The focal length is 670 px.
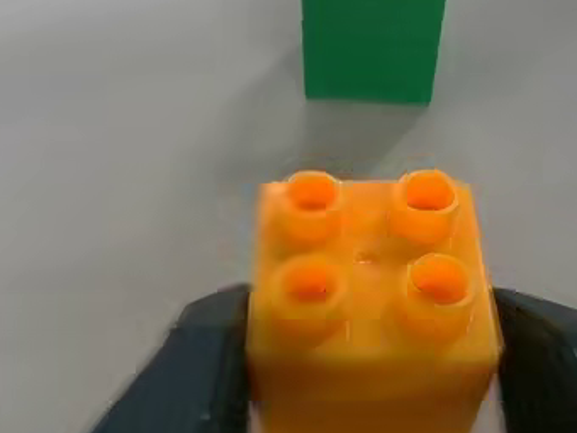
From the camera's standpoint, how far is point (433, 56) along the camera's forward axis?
0.160 m

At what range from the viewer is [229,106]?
17.7cm

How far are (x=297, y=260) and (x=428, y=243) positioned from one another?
0.019 meters

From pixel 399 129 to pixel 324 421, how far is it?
0.090m

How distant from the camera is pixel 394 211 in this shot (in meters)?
0.091

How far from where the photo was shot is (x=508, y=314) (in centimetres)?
9.2

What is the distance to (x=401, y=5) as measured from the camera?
15.2cm

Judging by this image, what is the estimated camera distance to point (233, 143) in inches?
6.59

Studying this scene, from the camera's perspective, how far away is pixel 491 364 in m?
0.081

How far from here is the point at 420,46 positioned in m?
0.158

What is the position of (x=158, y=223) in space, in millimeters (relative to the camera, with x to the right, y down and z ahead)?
(-29, 2, 151)

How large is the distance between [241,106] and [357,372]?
107 millimetres

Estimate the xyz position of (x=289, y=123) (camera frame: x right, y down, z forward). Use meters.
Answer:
(0.000, -0.023, 0.171)

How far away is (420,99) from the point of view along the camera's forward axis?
16.9 centimetres

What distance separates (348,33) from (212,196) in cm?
4.9

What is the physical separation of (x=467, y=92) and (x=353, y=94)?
29 millimetres

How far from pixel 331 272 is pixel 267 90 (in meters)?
0.104

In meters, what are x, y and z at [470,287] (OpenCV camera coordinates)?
(0.022, 0.009, 0.081)
